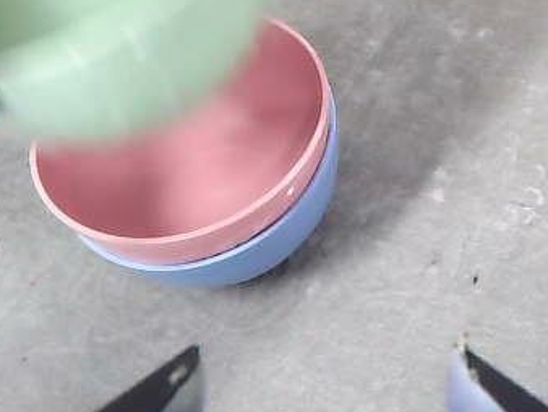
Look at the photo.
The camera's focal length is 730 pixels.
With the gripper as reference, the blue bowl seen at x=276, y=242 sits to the left.
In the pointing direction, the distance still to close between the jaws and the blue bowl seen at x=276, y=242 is twenty centimetres.
